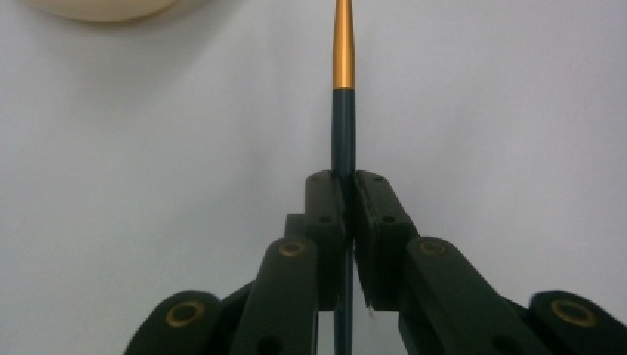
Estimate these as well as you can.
[request] Which is the far one, the point at column 317, row 86 or the point at column 389, row 255?
[reply] the point at column 317, row 86
[request] distance from the point at column 389, row 255 to the point at column 395, row 122?
[reply] 9.4 cm
[request] Along the viewing direction, how far away is the stick at column 343, row 89?
[reply] 9.0 cm
[request] Checking: how far is the point at column 249, row 190 from my camera right now?
[reply] 13.6 cm
[request] I'd like to know the distance between the point at column 74, row 240 and the stick at column 343, row 89.
[reply] 11.7 cm
[request] Compare the depth of the point at column 74, row 240 and the point at column 392, row 277. Which is farther?
[reply] the point at column 74, row 240
[request] From the viewpoint of this shot, is the point at column 284, row 92 under 28 cm away? (Y/N)
[reply] Y
